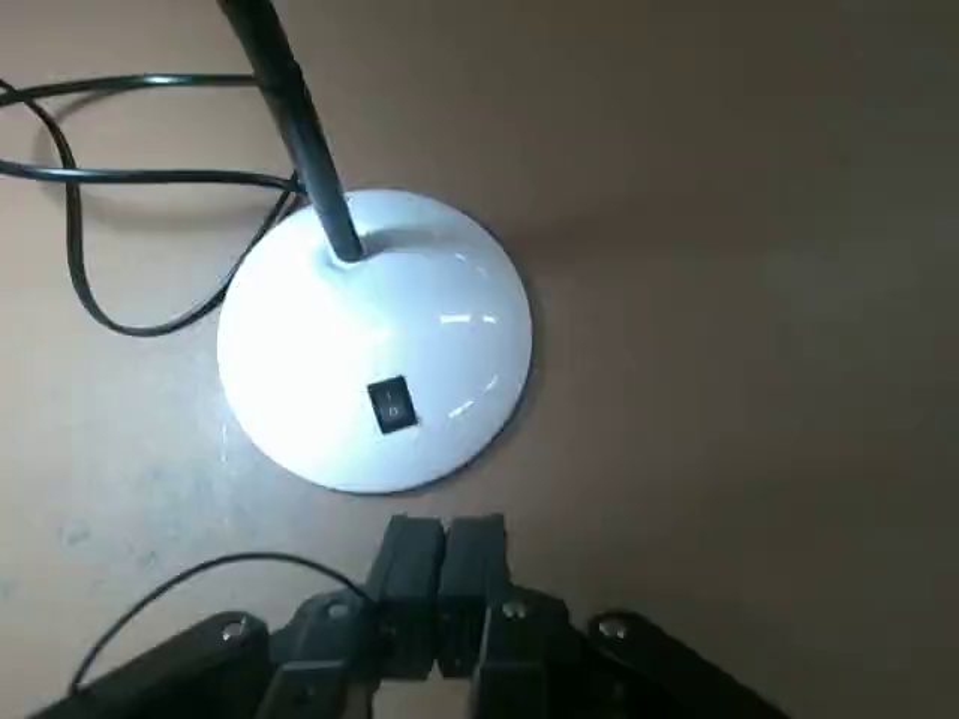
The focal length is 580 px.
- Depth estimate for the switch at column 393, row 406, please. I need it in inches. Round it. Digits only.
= 10
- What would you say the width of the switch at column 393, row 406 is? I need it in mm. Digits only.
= 16
